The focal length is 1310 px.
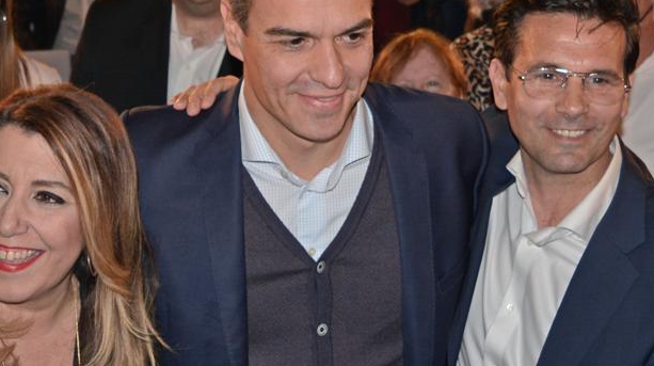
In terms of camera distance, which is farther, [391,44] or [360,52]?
[391,44]

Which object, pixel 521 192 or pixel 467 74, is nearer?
pixel 521 192

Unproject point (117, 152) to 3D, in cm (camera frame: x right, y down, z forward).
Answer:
(-38, -6, 241)

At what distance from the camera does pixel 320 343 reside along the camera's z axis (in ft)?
8.25

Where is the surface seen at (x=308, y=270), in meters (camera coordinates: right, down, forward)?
(-0.03, 0.17, 2.52)

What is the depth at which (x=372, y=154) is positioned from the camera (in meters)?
2.63

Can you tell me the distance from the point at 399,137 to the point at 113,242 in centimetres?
62

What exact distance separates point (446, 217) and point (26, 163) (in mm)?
833

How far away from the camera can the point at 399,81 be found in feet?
13.6

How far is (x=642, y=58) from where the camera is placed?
13.0 ft

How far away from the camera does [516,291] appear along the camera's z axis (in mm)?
2601

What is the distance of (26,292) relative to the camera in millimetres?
2335

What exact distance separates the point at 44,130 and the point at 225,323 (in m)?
0.48

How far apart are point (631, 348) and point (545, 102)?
50 centimetres

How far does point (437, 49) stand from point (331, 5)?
5.74 ft

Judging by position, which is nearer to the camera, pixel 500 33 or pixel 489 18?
pixel 500 33

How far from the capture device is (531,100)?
2528 millimetres

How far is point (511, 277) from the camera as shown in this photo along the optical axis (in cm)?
263

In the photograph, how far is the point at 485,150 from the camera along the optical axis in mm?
2846

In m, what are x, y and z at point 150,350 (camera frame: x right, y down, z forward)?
(-0.32, 0.31, 2.44)

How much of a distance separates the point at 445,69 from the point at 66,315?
6.33 ft
